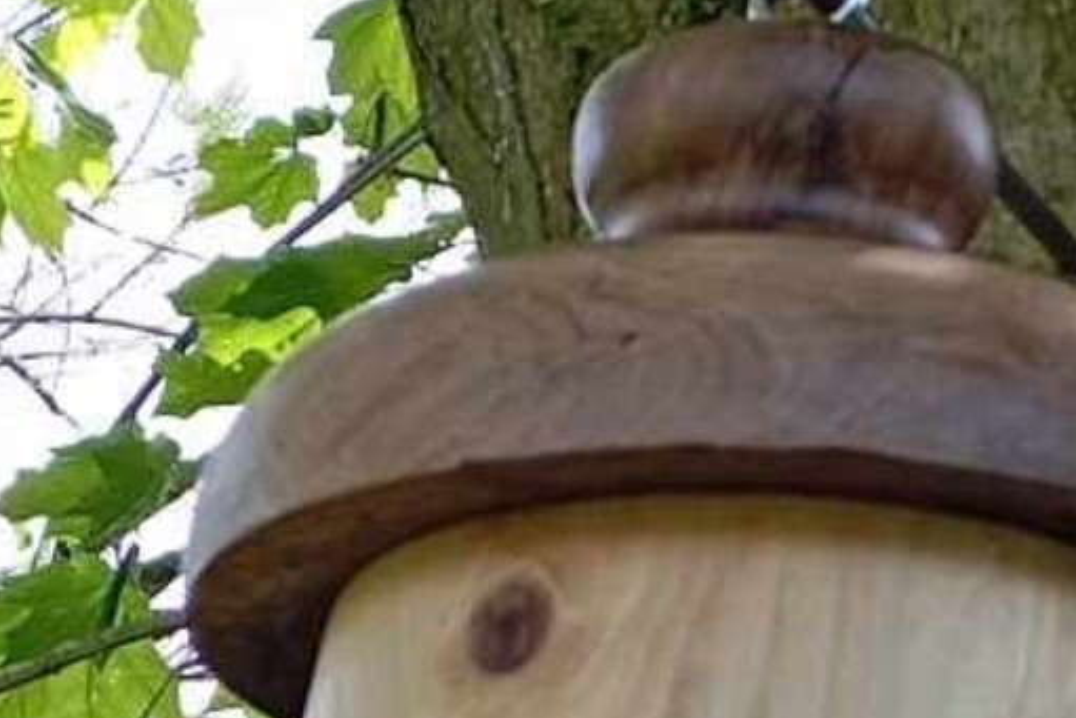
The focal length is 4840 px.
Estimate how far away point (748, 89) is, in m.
0.636
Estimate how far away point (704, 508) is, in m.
0.602
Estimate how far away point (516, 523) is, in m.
0.614
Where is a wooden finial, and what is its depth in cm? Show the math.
Pixel: (784, 137)
Opposite edges: (580, 129), (994, 146)
Size in the image = √((994 - 580)² + (146 - 129)²) = 414 px
Real size ≈ 5.5 cm
Distance from the camera = focal length · real size / size in the image = 4840 · 5.5 / 414 = 64.3 cm
